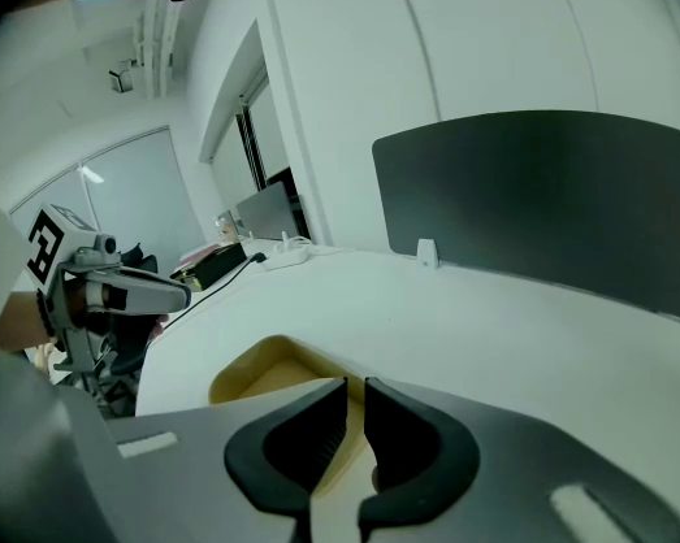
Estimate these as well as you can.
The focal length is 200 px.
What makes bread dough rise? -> Gas produced by yeast
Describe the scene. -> A gripper with black fingertips reaches over a white table with a shallow yellowish tray on it. A dark divider panel stands along the table's edge, and a monitor and cables are further back. On the left, another gripper-like device carries a white cube with black markers.
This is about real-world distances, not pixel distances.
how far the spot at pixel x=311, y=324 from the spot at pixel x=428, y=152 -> About 0.338 m apart.
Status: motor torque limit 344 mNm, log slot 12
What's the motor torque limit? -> The motor torque limit is 344 mNm.
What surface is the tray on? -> A white table
